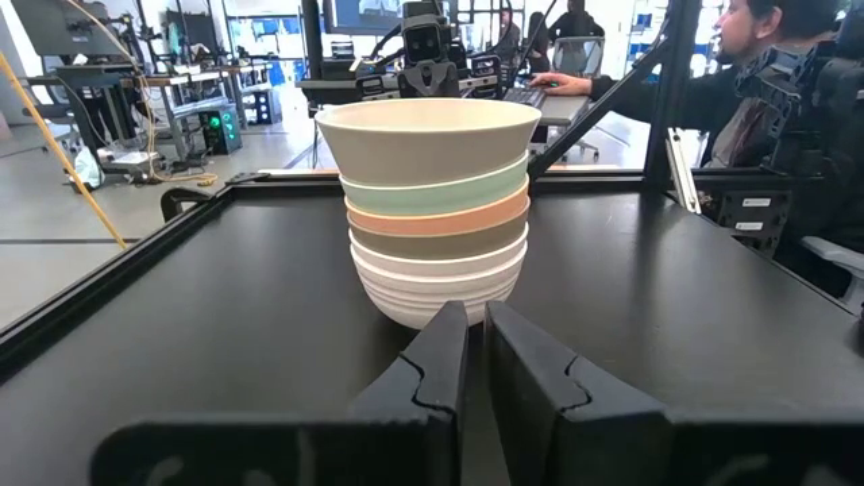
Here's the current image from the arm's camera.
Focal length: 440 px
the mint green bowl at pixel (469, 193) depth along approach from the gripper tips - 0.200 meters
